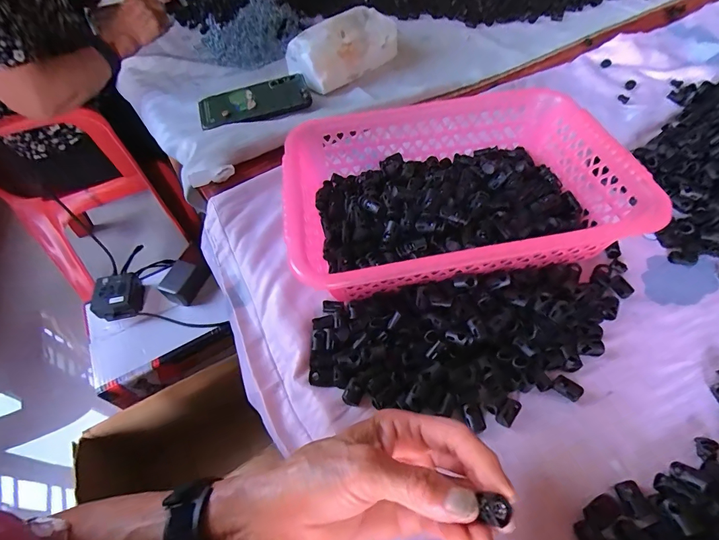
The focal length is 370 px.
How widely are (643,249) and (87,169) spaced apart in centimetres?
91.7

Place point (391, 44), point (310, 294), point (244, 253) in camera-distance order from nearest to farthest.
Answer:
point (310, 294), point (244, 253), point (391, 44)

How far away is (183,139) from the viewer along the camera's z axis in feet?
1.651

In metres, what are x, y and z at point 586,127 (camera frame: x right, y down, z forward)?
(0.224, -0.141, 0.369)

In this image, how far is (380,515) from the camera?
219 mm

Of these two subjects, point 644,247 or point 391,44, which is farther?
point 391,44

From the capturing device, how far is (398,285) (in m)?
0.326

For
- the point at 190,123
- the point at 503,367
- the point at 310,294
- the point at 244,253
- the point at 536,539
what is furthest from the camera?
the point at 190,123

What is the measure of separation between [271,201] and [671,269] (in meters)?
0.409

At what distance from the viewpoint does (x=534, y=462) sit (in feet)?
0.854

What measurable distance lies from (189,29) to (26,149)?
1.218ft

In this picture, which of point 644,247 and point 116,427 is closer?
point 644,247

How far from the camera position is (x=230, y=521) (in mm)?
229

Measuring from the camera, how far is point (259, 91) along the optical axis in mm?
548

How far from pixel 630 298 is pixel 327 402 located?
0.916 ft

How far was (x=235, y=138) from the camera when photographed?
47.7 centimetres

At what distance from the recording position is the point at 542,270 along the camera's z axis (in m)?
0.339

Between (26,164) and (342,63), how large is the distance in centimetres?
63.1

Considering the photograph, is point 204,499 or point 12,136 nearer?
point 204,499

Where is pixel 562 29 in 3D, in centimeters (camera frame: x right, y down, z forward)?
(36.1, -42.7, 66.4)

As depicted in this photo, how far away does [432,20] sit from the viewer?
690 mm

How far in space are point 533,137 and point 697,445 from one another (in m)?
0.322

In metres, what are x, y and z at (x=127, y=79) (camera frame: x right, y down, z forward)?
(-0.407, -0.334, 0.656)
